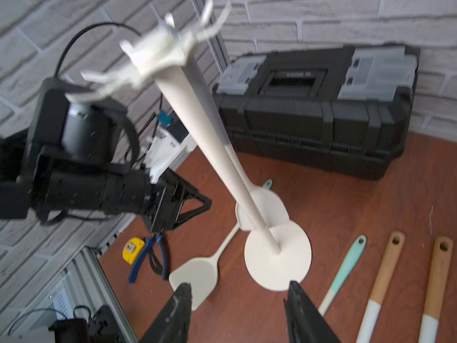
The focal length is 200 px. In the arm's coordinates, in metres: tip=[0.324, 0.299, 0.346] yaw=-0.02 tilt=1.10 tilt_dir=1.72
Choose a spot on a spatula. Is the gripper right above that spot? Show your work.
Spatula: pixel (198, 271)
Spot straight below the gripper: (298, 322)
Gap right in the image ≈ -0.201 m
Gap up in the image ≈ 0.087 m
Image right, in the arm's axes = (cos(yaw), sin(yaw)) = (cos(-0.02), sin(-0.02)) = (1.000, -0.020)
Image up, in the arm's axes = (-sin(yaw), cos(yaw)) = (0.020, 1.000)
Move = gap right × image right + gap up × image up = -0.201 × (1.000, -0.020) + 0.087 × (0.020, 1.000) = (-0.199, 0.091) m
New position = tip + move = (0.324, 0.299) + (-0.199, 0.091) = (0.125, 0.390) m
Length of the move = √((-0.199)² + 0.091²) = 0.219 m
Lined up (within 0.02 m)? 0.219 ≥ 0.02, so no
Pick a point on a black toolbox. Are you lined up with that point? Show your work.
Black toolbox: pixel (317, 107)
Spot straight below the gripper: (298, 322)
Gap right in the image ≈ 0.090 m
Gap up in the image ≈ 0.287 m
Image right, in the arm's axes = (cos(yaw), sin(yaw)) = (cos(-0.02), sin(-0.02)) = (1.000, -0.020)
Image up, in the arm's axes = (-sin(yaw), cos(yaw)) = (0.020, 1.000)
Move = gap right × image right + gap up × image up = 0.090 × (1.000, -0.020) + 0.287 × (0.020, 1.000) = (0.096, 0.285) m
New position = tip + move = (0.324, 0.299) + (0.096, 0.285) = (0.420, 0.584) m
Length of the move = √(0.096² + 0.285²) = 0.301 m
Lined up (within 0.02 m)? 0.301 ≥ 0.02, so no
